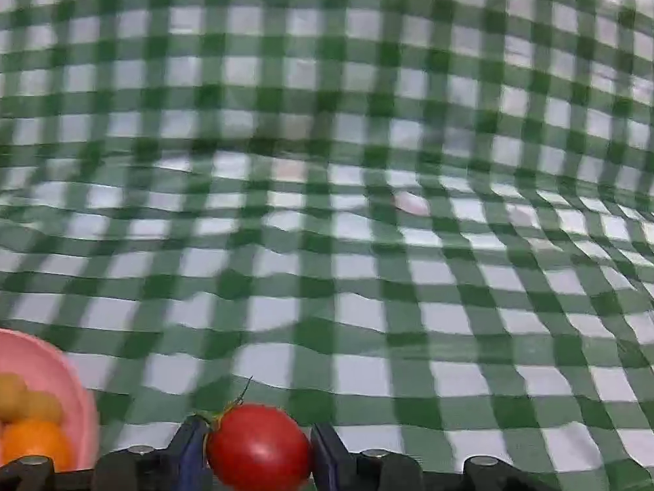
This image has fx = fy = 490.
### Starting from the middle of the photo, should the arm slide right or left to avoid the checked cloth @ (438, 161)?
Left

### Suppose a robot must pull the checked cloth @ (438, 161), not push it, so it ends up further off-centre in the image. Which side of the checked cloth @ (438, 161) should the gripper hold, right or left?
Right

